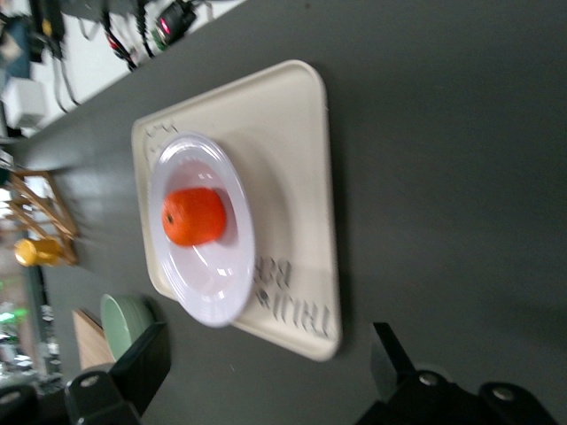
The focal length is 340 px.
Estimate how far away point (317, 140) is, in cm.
29.5
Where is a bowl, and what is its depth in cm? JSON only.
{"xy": [125, 314], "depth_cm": 56.0}
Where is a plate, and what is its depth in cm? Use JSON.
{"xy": [209, 274], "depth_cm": 43.7}
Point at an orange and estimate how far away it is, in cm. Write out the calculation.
Pixel: (193, 214)
Endpoints: (162, 221), (225, 212)
Span in the image = sqrt((225 - 162)**2 + (221 - 212)**2) = 64 px
Actual span ~ 6.7 cm
Distance from the camera = focal length * actual span / span in the image = 340 * 6.7 / 64 = 35.6 cm
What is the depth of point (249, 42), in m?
0.343
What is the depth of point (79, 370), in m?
1.076
